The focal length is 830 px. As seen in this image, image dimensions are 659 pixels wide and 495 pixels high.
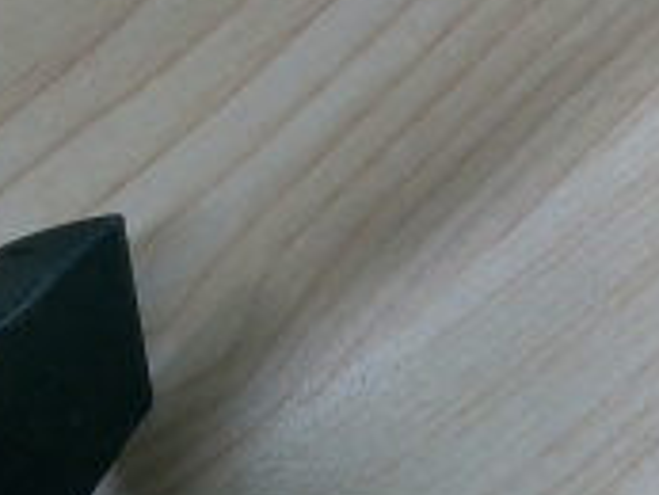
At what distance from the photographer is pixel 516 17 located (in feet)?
0.409

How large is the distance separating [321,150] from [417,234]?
0.063ft

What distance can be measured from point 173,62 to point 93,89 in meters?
0.012

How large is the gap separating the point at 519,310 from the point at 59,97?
7.5cm

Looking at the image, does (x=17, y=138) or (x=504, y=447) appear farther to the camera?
(x=17, y=138)

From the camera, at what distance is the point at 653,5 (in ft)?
0.400

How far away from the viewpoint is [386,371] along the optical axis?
0.345 ft

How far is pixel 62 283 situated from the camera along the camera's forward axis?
79 millimetres

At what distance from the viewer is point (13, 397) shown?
2.86 inches

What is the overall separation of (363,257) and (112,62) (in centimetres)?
5.1

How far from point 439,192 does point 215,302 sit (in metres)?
0.033

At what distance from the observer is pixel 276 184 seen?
119 mm

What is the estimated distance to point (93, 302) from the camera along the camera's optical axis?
83 mm

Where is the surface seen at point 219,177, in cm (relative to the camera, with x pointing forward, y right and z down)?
(12.1, -1.5, -1.0)

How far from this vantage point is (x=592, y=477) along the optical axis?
0.313ft

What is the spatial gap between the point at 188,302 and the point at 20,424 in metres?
0.041

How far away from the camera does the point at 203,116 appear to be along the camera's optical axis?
12.5cm

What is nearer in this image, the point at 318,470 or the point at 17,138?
the point at 318,470

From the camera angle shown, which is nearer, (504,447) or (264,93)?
(504,447)

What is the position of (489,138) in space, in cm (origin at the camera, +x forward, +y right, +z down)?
(11.7, 2.3, -1.6)

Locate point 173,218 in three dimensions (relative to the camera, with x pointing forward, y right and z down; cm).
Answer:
(11.9, -2.1, -0.4)
